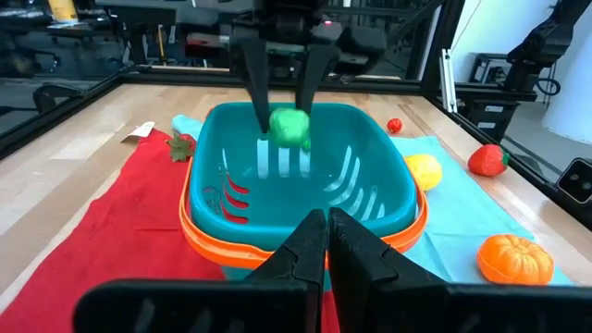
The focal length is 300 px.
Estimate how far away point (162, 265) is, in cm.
25.0
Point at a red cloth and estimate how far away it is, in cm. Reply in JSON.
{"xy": [126, 243], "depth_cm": 26.6}
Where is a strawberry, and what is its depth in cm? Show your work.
Location: (487, 161)
Edges: (485, 175), (491, 144)
Size in pixels = sqrt((491 - 485)^2 + (175 - 144)^2) = 32 px
Real size: about 4.3 cm
Depth = focal length * real size / size in pixels = 300 * 4.3 / 32 = 40.3 cm
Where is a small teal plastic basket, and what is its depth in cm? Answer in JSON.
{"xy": [260, 184], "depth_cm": 35.9}
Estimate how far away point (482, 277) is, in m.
0.257
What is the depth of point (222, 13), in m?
0.249
